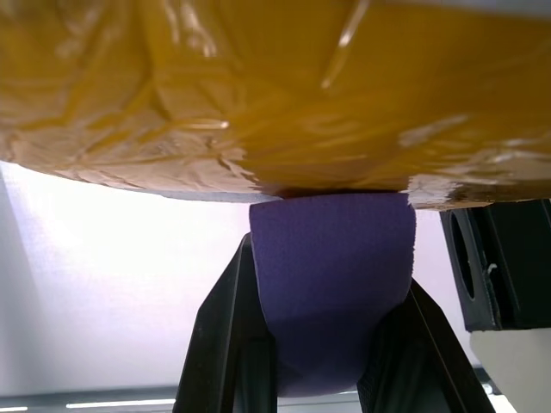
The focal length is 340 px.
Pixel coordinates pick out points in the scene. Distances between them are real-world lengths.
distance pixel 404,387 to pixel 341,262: 0.03 m
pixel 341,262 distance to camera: 0.06 m
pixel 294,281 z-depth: 0.06 m
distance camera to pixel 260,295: 0.06 m
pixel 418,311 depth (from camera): 0.07 m
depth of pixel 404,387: 0.06 m
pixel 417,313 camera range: 0.07 m
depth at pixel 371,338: 0.07 m
